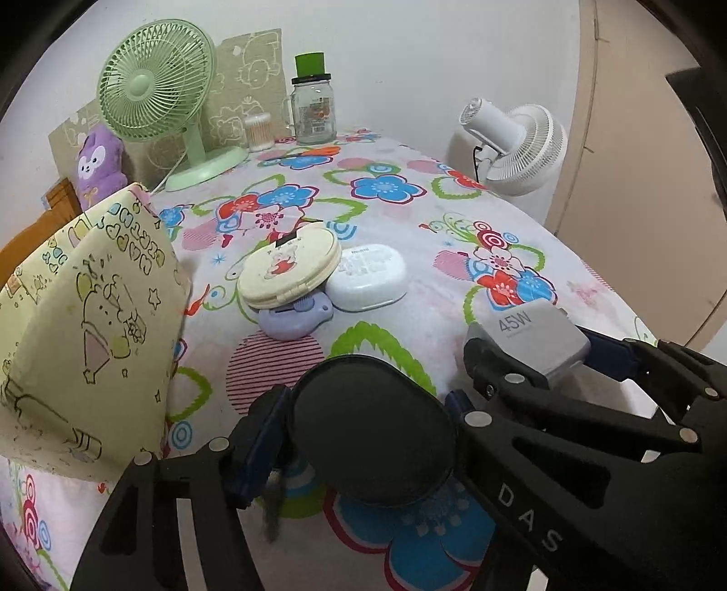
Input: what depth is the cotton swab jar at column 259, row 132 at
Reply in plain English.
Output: The z-distance from the camera to the cotton swab jar at column 259, row 132 is 43.0 cm.
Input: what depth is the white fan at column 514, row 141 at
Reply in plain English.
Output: The z-distance from the camera to the white fan at column 514, row 141 is 51.4 cm.
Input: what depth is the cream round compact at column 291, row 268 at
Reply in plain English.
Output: The z-distance from the camera to the cream round compact at column 291, row 268 is 15.9 cm.
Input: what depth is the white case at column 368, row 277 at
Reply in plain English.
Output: The z-distance from the camera to the white case at column 368, row 277 is 15.8 cm.
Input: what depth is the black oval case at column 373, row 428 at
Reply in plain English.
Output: The z-distance from the camera to the black oval case at column 373, row 428 is 10.6 cm.
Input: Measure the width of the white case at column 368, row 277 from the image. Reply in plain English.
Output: The real width of the white case at column 368, row 277 is roughly 4.9 cm.
